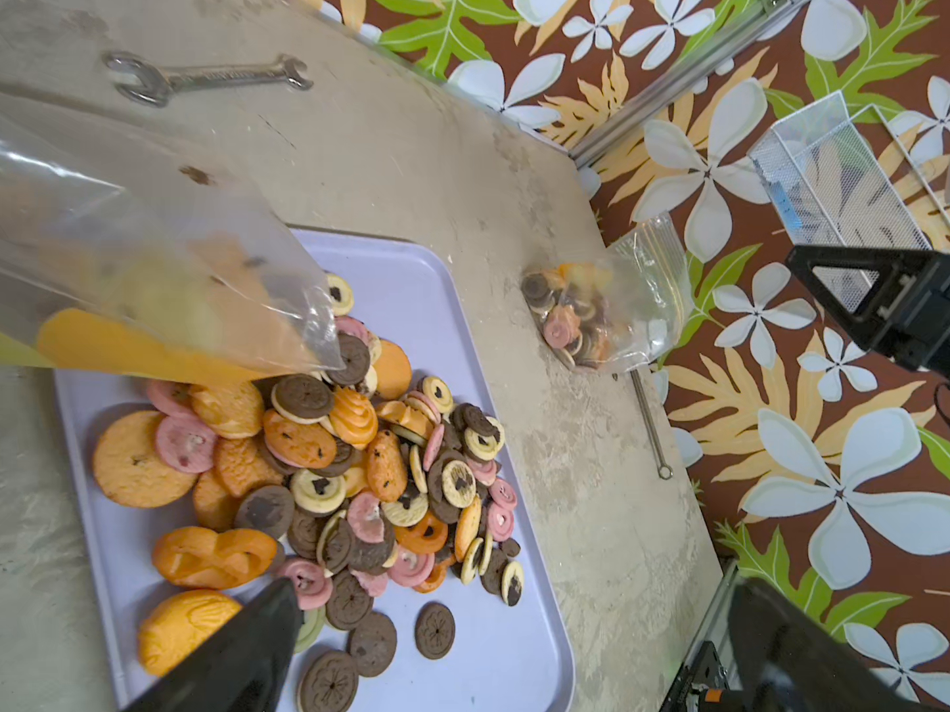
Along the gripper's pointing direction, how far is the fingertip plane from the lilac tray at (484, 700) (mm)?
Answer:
110
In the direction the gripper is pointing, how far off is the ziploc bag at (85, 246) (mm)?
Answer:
81
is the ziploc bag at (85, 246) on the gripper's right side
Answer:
no
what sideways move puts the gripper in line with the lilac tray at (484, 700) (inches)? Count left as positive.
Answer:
1
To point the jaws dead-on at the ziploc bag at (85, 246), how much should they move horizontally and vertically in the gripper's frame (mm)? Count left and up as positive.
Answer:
[141, 53]
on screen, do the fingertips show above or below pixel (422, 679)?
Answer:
above
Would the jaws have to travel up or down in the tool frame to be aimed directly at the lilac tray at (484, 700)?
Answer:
down
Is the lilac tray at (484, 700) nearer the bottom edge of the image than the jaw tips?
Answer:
yes
